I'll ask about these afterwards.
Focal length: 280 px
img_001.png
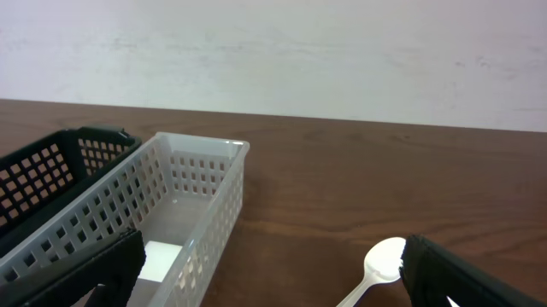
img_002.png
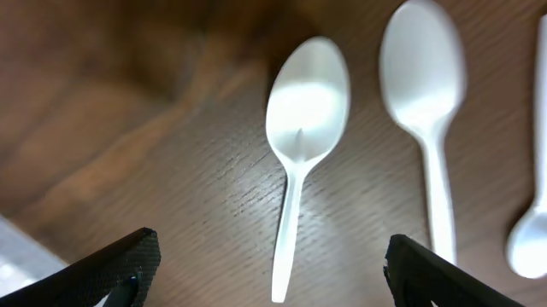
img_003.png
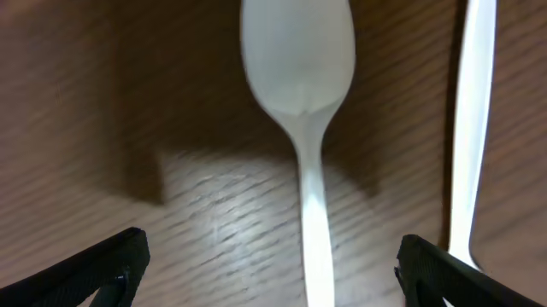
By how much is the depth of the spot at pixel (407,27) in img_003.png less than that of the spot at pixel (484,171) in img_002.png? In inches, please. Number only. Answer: 2.4
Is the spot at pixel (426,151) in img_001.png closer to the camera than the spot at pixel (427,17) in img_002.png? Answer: no
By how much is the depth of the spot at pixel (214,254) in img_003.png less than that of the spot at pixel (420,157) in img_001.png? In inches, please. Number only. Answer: 13.8
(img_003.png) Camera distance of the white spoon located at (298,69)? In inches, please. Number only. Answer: 3.9
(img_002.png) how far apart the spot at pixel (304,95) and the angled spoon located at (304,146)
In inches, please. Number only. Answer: 1.0
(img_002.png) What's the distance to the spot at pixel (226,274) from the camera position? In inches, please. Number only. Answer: 7.3
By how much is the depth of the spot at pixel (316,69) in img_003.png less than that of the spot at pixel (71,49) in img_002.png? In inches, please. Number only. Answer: 1.3
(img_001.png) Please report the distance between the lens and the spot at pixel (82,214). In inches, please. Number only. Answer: 9.6
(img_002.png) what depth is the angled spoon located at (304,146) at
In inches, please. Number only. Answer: 5.7
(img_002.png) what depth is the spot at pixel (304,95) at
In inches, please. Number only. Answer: 5.3
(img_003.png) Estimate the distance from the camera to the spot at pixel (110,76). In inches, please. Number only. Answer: 3.9
